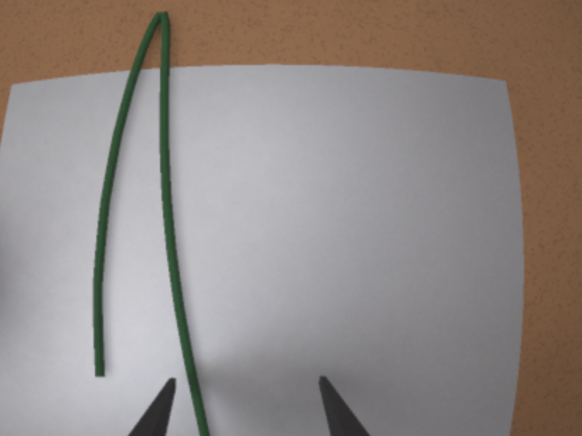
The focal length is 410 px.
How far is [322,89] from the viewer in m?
0.19

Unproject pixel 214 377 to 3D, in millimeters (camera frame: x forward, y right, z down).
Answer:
(173, -33, 72)

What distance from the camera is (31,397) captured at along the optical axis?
16.8 centimetres

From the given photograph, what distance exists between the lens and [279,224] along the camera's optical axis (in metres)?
0.18

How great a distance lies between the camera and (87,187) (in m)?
0.18

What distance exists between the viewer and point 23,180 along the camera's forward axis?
182 mm

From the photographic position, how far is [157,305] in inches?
6.94

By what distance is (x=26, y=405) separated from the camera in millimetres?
167

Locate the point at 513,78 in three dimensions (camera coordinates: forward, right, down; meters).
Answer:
(0.196, 0.124, -0.075)

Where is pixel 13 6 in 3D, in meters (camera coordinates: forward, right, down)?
(0.197, -0.175, -0.138)

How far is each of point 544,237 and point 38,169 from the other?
262 mm

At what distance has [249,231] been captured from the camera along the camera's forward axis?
0.18 metres

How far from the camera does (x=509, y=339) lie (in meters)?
0.18
